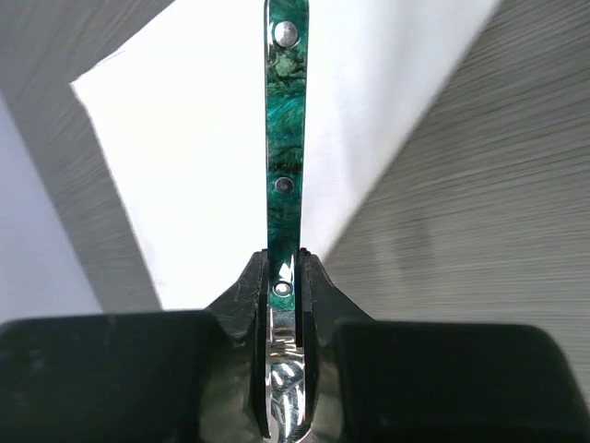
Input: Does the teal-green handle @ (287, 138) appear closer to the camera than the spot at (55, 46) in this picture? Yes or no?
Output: Yes
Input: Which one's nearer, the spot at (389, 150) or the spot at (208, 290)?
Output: The spot at (389, 150)
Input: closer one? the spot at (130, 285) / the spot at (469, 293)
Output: The spot at (469, 293)
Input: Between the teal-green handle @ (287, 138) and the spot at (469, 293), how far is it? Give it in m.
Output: 0.166 m
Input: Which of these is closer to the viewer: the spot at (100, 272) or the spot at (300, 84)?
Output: The spot at (300, 84)
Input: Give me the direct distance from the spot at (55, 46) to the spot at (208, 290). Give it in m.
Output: 0.323 m
